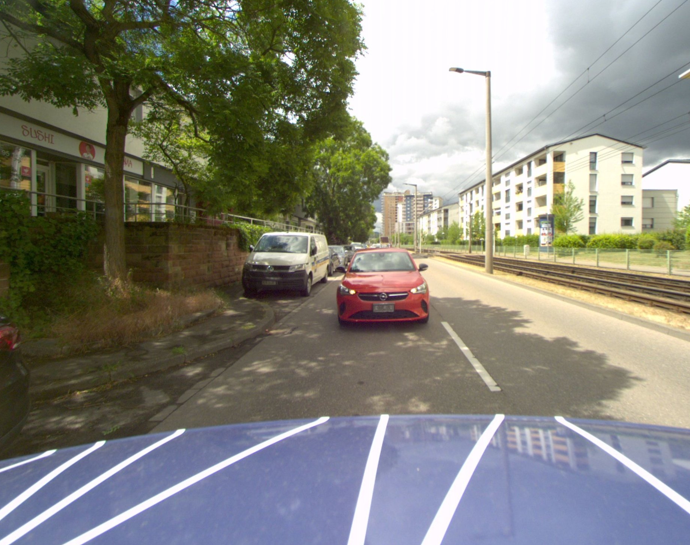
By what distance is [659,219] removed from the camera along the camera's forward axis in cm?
3911

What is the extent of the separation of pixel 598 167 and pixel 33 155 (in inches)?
1969

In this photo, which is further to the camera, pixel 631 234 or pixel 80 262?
pixel 631 234

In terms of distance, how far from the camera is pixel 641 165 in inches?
1476

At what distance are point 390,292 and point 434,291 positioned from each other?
5.65m

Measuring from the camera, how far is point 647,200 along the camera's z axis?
39.2 m

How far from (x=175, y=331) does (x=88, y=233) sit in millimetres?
3480

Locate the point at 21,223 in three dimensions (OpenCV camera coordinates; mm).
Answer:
(-4085, -658, 4859)

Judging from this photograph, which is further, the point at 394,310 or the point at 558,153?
the point at 558,153

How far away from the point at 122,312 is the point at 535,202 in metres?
48.5

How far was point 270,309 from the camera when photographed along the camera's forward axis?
357 inches

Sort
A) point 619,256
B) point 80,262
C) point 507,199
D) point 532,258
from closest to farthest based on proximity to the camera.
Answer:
point 80,262 → point 619,256 → point 532,258 → point 507,199

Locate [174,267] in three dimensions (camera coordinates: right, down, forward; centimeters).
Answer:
(-393, -15, 859)

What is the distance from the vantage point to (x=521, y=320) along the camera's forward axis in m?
6.74

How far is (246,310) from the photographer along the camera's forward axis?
8.41m

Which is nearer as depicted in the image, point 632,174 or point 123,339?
point 123,339

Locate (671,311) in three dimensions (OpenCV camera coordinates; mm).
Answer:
(7661, 936, 7185)

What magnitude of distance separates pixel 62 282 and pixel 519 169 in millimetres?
55300

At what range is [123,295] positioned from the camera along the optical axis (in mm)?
6520

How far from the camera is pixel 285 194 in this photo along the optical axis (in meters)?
8.31

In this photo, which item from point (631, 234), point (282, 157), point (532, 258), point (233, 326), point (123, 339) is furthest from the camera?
point (631, 234)

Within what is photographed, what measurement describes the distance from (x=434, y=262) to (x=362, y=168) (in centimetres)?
1123

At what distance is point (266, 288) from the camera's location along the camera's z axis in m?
9.60
